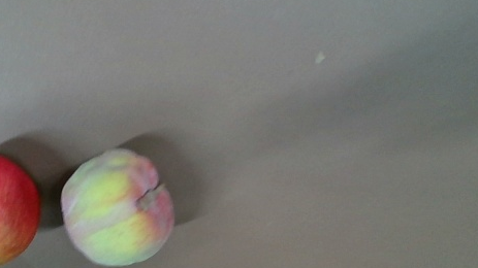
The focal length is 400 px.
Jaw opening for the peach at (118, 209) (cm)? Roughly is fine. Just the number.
7

